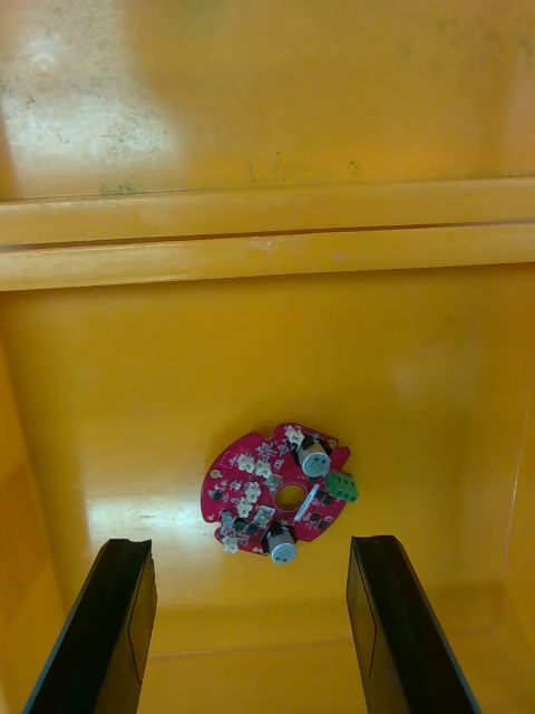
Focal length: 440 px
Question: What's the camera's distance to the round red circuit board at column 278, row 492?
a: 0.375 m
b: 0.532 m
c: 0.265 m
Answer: c

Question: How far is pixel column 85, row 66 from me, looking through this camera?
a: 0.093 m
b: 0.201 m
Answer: b

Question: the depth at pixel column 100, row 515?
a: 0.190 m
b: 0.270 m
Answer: b

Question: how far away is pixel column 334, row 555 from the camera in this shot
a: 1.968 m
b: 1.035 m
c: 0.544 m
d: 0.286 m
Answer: d

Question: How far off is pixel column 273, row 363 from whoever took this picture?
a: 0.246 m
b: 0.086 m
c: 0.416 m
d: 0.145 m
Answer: a

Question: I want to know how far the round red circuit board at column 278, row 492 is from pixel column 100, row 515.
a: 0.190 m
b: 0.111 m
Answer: b

